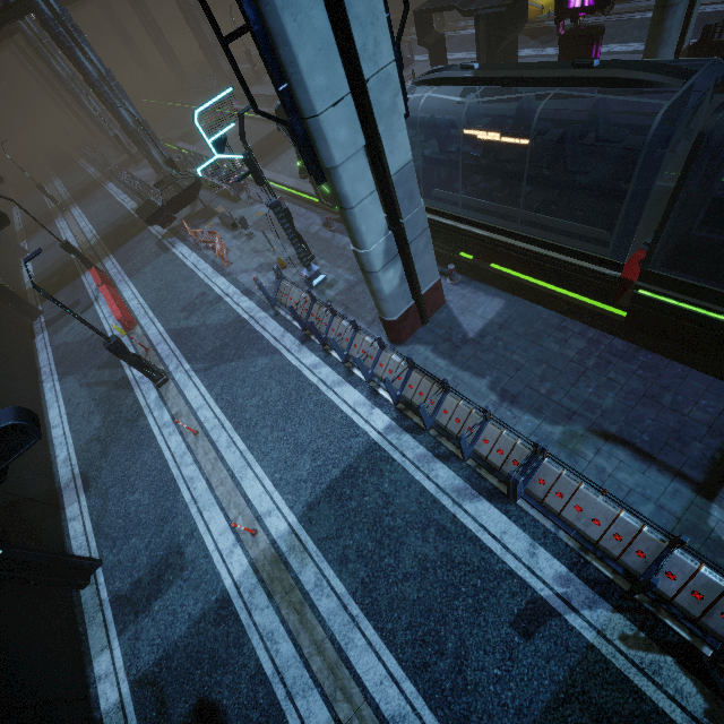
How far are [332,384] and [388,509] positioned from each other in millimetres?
4211

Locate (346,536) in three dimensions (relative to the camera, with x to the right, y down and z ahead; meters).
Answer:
(-0.36, 4.12, 8.54)

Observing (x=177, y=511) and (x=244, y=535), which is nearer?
(x=244, y=535)

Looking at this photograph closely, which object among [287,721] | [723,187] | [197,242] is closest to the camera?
[287,721]

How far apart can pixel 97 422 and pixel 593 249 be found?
55.9 feet

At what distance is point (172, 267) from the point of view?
19.3m

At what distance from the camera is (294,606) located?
802 cm

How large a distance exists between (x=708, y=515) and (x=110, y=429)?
675 inches

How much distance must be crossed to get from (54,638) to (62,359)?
43.2 feet

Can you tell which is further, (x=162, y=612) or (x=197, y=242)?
(x=197, y=242)

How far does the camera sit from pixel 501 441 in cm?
802

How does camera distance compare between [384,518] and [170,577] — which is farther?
[170,577]

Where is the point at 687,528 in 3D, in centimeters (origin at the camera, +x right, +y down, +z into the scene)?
(601, 308, 669)

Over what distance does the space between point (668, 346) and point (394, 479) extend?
8.14 meters

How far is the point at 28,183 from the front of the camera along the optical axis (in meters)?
44.1

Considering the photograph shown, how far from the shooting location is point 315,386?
11.5 meters

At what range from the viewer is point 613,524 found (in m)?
6.58

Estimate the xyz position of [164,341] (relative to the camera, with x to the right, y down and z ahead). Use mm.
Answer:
(-8499, -901, 15586)

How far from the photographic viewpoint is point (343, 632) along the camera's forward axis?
7480 millimetres

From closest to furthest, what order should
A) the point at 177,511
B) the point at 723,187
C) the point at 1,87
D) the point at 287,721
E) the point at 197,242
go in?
the point at 287,721 < the point at 177,511 < the point at 723,187 < the point at 197,242 < the point at 1,87

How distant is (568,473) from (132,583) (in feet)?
36.4

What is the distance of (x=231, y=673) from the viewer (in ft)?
25.3

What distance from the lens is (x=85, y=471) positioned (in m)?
12.6
